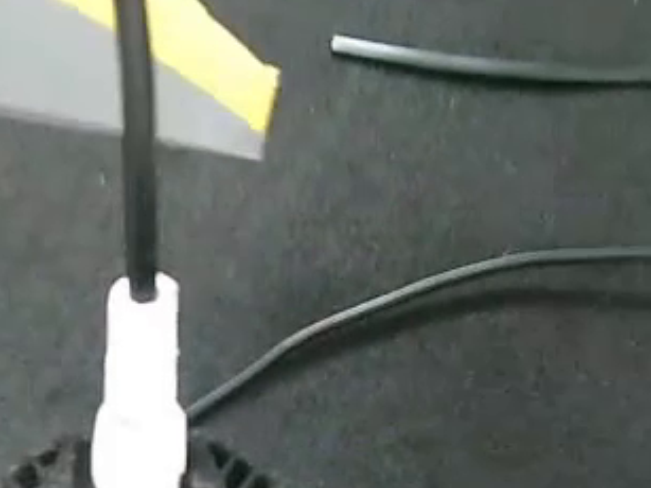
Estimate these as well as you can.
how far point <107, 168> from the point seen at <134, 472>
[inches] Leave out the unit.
6.6

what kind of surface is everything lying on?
a dark, matte surface

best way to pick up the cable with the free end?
Grip it lightly a little behind the free end so it doesn't slip or get crushed.

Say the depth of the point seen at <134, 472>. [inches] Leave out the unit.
4.6

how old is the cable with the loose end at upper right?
can't tell from the photo

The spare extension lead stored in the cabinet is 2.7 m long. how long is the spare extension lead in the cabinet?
The spare extension lead is 2.7 m long.

